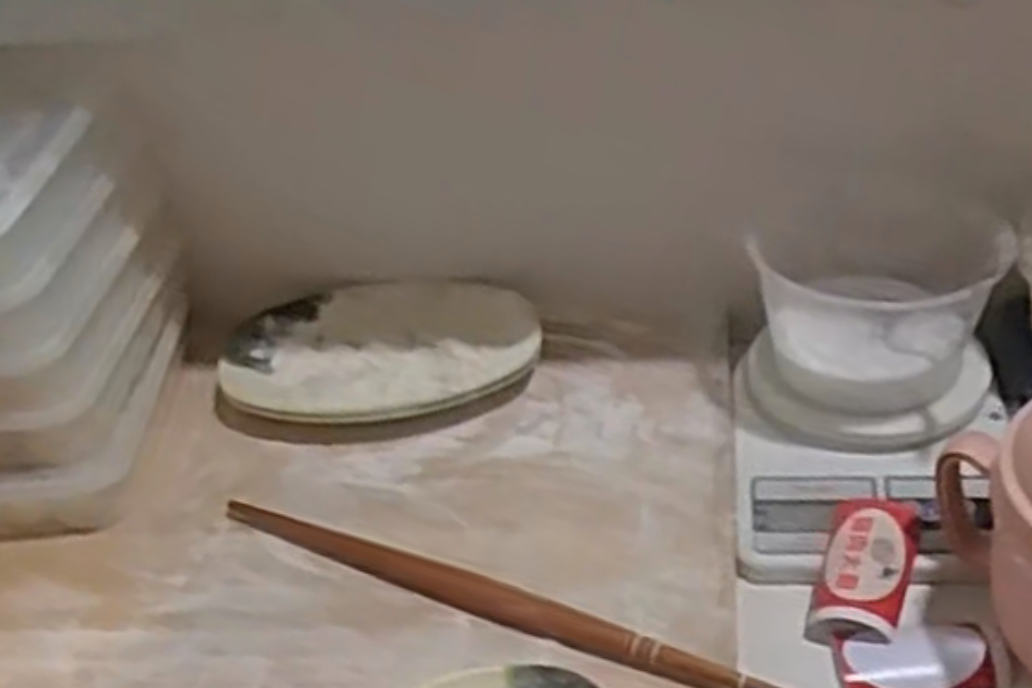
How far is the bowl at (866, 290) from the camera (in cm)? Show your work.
Endpoints: (748, 249), (1017, 249)
Real size ≈ 15.7 cm
Size in pixels = 1017 − 748 = 269 px
Focal length ≈ 1260 px
Depth = focal length × real size ÷ size in pixels = 1260 × 15.7 ÷ 269 = 73.5 cm
